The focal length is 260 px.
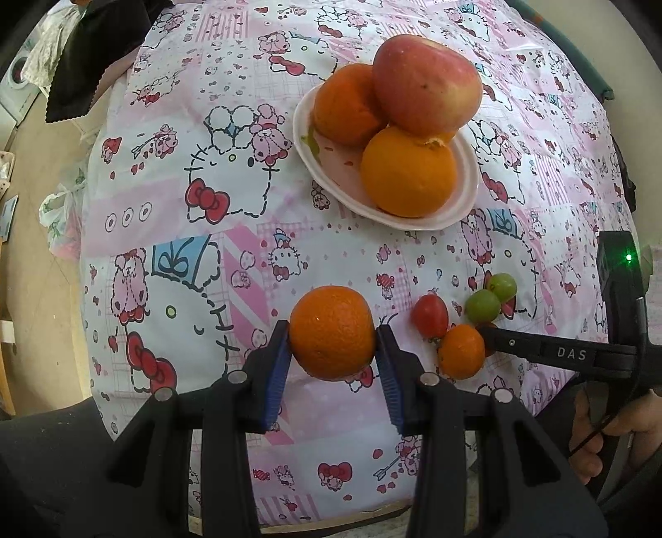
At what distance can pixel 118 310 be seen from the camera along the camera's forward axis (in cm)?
14.9

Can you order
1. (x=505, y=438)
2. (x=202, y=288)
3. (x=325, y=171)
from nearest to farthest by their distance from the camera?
(x=505, y=438) → (x=202, y=288) → (x=325, y=171)

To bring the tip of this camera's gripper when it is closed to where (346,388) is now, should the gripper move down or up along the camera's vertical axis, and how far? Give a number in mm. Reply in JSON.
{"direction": "down", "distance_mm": 58}

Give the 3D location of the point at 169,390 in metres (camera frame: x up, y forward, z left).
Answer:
(-0.042, 0.065, 0.055)

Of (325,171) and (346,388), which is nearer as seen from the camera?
(346,388)

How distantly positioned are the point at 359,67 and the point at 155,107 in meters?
0.23

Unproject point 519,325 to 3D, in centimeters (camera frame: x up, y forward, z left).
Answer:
(-6.6, 21.7, -20.3)

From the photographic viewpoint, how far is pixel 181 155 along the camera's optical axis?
0.624ft

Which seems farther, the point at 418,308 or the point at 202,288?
the point at 418,308

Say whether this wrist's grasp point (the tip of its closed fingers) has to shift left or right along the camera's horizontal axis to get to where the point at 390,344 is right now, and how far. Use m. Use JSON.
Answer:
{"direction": "right", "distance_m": 0.024}

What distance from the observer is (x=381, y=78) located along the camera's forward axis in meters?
0.13

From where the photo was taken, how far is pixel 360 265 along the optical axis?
20.3 cm

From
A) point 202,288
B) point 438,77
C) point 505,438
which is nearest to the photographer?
point 505,438

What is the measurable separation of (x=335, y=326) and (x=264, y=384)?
3.7 cm

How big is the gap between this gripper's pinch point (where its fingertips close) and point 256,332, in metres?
0.07

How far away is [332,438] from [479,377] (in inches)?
5.74

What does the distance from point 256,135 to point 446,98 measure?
169mm

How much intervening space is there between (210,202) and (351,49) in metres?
0.31

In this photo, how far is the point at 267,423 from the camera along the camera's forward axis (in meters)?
0.06

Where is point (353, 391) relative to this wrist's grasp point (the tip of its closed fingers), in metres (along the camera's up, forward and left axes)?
(-0.060, 0.045, -0.016)

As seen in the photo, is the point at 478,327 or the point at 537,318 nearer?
the point at 478,327

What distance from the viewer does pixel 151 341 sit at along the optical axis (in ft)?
0.49

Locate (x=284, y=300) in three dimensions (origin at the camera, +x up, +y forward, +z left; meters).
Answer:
(-0.025, 0.180, 0.035)

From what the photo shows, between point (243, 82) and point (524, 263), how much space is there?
0.38 meters

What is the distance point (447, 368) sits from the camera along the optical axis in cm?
17.8

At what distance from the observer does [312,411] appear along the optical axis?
0.546 feet

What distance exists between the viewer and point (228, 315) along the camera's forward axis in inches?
6.62
